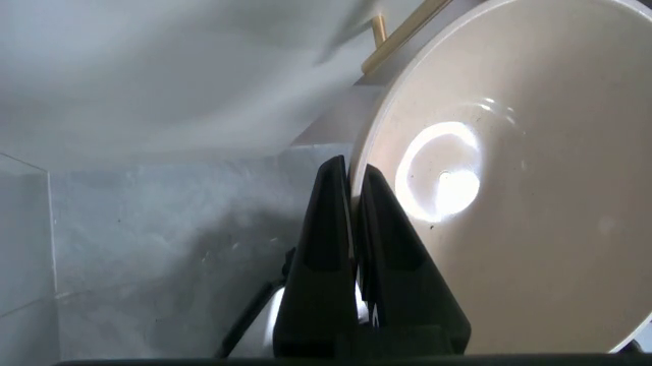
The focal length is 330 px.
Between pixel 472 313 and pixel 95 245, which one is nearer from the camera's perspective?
pixel 472 313

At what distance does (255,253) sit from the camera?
758 mm

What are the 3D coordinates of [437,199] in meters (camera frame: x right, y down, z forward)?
(0.062, 0.007, 0.183)

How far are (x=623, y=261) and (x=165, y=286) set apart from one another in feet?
2.39

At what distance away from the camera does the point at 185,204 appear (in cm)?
71.5

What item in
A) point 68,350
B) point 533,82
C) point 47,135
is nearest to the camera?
point 533,82

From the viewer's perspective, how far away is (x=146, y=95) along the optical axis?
331 millimetres

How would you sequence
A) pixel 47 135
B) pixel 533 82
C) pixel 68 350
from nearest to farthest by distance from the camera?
pixel 533 82 < pixel 47 135 < pixel 68 350

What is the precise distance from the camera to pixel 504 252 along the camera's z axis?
0.18 m

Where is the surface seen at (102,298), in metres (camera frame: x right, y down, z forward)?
(-0.436, 0.218, 0.639)

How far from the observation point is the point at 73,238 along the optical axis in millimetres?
631

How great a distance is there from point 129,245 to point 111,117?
0.39m

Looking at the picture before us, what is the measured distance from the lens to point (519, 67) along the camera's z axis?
0.513 ft

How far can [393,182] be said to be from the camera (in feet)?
0.56

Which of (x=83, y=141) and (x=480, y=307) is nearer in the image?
(x=480, y=307)

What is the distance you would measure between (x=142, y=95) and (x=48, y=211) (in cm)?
46.4

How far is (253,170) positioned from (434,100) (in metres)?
0.66

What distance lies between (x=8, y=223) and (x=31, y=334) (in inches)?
7.36

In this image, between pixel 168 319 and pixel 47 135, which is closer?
pixel 47 135

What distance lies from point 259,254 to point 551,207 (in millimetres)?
660

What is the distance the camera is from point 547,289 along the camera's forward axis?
17.3 cm

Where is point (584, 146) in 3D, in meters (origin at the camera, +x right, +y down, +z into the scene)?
(0.133, -0.021, 0.168)

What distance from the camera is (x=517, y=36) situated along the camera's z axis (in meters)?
0.14
